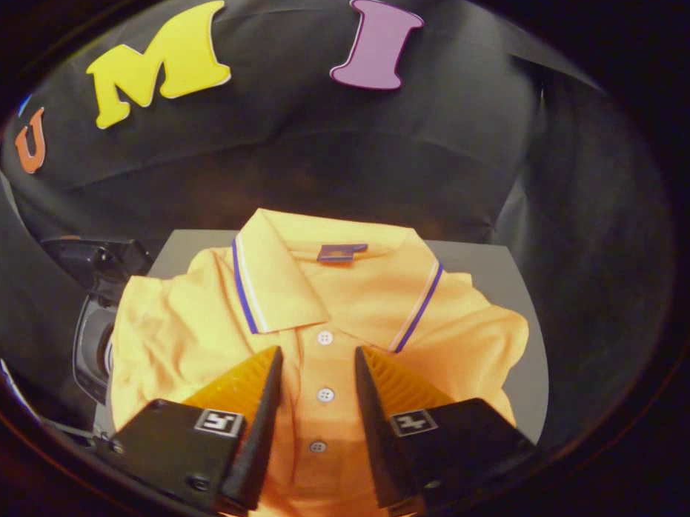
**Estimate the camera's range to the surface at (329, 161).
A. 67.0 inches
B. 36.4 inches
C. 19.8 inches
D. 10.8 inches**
C

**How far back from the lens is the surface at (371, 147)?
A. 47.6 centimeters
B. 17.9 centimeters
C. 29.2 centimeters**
A

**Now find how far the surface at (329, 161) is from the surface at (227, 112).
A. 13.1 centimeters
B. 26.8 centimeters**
B

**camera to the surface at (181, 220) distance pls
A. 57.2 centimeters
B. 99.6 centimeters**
A

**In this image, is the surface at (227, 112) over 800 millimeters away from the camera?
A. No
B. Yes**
A

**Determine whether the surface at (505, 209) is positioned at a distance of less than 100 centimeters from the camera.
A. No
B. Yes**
B

